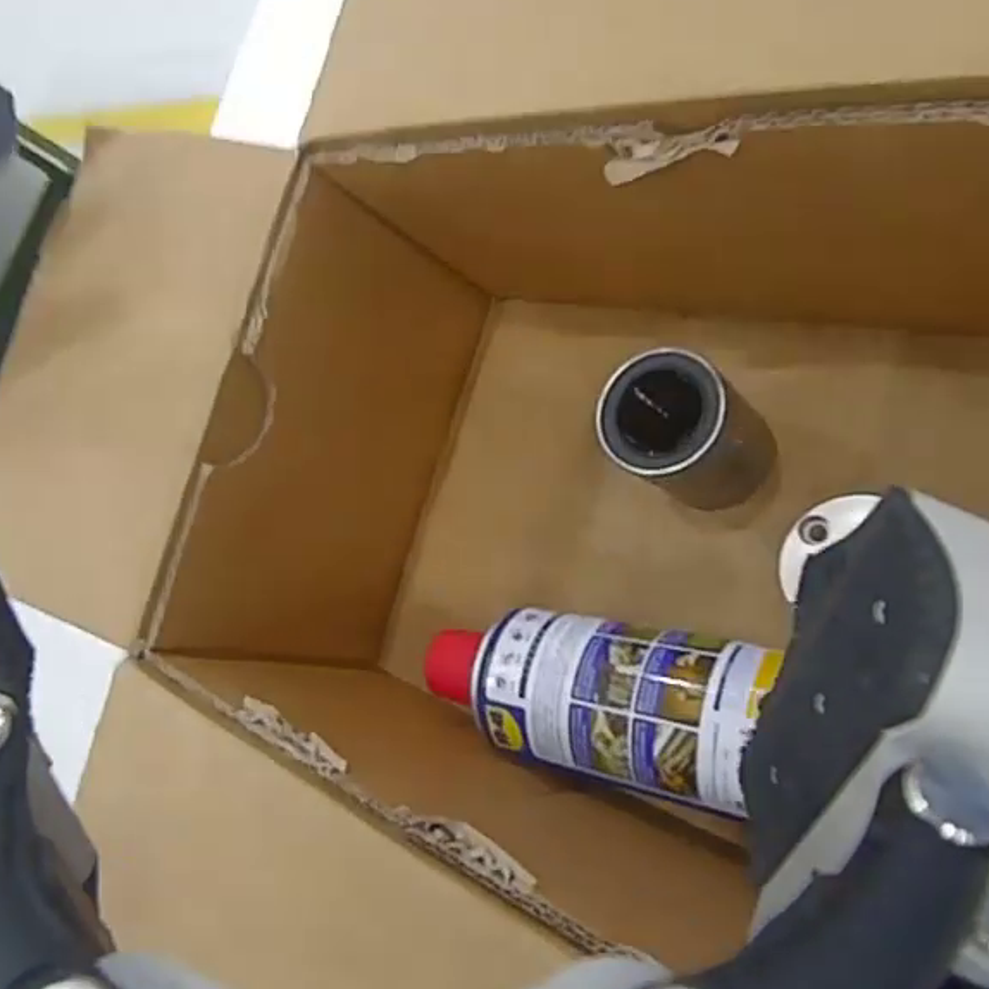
the red cap camera range	373mm
width (the hollow metal cylinder)	48mm
camera-to-box distance	209mm
